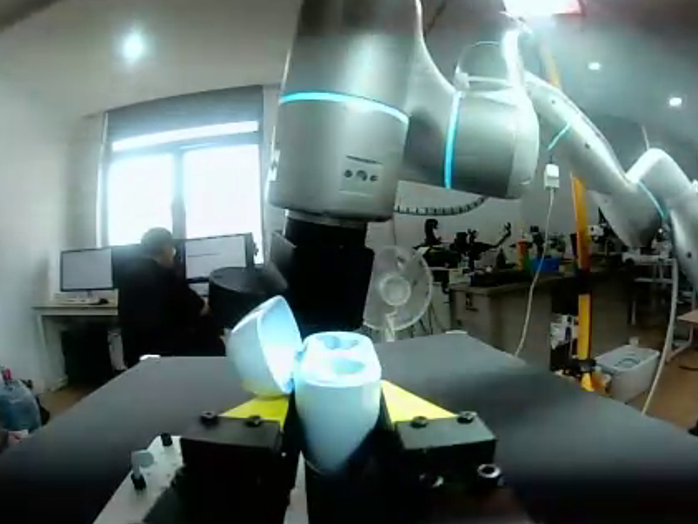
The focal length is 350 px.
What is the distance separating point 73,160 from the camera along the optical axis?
2.425 m

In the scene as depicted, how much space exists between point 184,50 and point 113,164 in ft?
4.446

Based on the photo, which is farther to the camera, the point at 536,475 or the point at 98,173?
the point at 98,173

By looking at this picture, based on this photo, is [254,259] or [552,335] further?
[254,259]

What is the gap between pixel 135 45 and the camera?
1818mm

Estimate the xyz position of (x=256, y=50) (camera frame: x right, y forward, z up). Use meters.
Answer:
(-0.697, 2.245, 1.613)

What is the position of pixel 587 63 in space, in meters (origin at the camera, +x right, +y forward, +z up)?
(2.299, 2.336, 1.851)

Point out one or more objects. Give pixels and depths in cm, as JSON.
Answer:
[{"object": "case", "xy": [337, 398], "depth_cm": 9.5}]

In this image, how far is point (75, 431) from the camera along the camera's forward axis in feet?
0.919

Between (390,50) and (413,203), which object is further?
(413,203)

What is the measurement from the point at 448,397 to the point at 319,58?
38.5cm

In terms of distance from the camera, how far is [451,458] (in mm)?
72

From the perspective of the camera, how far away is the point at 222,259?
239.6 cm

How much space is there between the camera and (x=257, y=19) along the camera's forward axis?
1912 millimetres

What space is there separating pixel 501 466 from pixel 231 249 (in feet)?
7.877

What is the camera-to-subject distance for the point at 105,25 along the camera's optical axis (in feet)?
4.969

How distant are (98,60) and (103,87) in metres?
0.365

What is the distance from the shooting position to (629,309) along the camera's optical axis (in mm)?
1630
